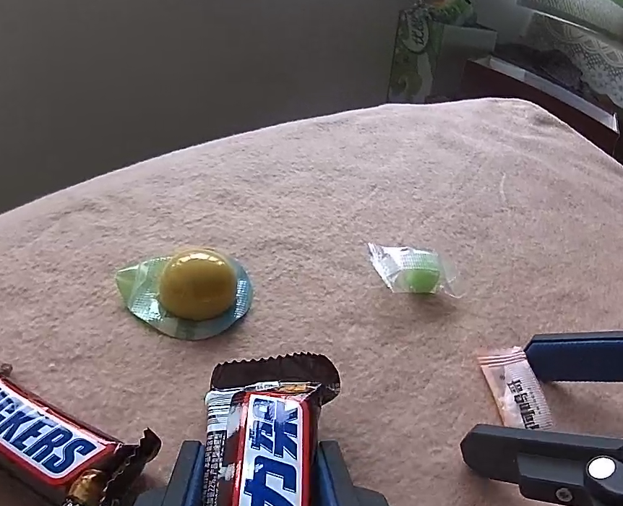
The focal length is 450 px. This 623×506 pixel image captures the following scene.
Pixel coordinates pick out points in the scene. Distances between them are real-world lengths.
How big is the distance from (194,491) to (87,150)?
2.107 feet

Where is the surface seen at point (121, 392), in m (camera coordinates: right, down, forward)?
(-0.061, 0.044, 0.129)

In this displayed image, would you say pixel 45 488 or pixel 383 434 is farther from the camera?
pixel 383 434

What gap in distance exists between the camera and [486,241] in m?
0.212

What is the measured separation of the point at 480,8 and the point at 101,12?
2.700ft

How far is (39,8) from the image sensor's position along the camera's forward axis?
44.2 cm

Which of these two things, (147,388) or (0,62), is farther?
(0,62)

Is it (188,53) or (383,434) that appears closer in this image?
(383,434)

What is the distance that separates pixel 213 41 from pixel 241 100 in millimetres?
123

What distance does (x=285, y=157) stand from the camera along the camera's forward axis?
0.247 metres

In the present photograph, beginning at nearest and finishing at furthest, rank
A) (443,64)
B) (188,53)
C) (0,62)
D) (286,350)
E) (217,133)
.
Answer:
(286,350) → (0,62) → (188,53) → (217,133) → (443,64)

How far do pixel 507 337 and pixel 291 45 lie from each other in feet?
2.274

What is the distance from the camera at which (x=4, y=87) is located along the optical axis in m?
0.471

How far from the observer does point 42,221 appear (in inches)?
7.54

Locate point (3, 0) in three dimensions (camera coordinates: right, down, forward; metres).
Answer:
(-0.369, -0.354, 0.403)

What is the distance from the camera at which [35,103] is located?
51.3 centimetres

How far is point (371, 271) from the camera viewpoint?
0.184 m

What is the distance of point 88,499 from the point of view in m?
0.086

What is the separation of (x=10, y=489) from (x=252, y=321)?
0.334 ft

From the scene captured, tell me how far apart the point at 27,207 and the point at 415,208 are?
20.2cm

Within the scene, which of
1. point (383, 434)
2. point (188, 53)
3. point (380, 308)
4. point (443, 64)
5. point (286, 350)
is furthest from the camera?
point (443, 64)

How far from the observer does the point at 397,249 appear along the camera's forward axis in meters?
0.177

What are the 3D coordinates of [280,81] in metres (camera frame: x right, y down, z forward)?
(-0.048, -0.309, 0.753)
